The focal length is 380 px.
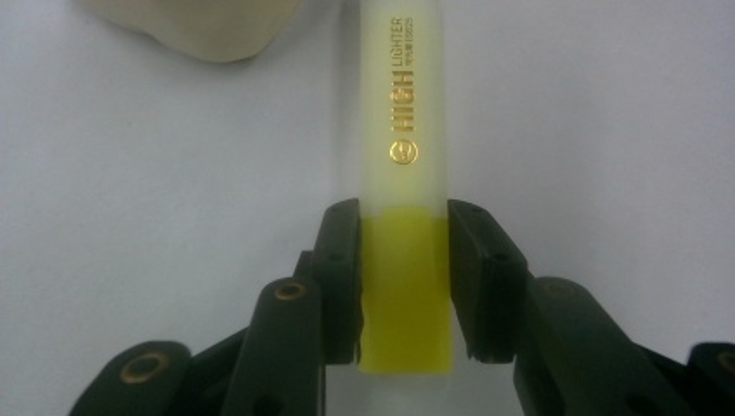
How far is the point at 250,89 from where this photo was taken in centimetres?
12.4

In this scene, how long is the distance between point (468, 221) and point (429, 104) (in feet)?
0.10

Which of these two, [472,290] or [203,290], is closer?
[472,290]

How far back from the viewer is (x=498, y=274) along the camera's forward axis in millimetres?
71

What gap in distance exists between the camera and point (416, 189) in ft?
0.29

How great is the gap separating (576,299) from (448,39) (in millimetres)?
103

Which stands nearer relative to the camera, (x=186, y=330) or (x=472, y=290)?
(x=472, y=290)

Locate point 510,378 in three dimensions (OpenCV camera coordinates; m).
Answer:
(0.042, 0.050, 0.111)

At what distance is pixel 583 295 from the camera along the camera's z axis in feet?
0.22

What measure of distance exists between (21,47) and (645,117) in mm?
213

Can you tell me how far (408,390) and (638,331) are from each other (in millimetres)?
75

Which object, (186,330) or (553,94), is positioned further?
(553,94)

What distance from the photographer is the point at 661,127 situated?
134 mm

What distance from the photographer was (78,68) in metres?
0.12

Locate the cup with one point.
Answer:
[198,26]

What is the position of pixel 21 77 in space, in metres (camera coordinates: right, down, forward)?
(-0.110, -0.042, 0.119)

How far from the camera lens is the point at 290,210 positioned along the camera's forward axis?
117 mm

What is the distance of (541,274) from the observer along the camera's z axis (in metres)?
0.12

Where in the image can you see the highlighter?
(408, 130)
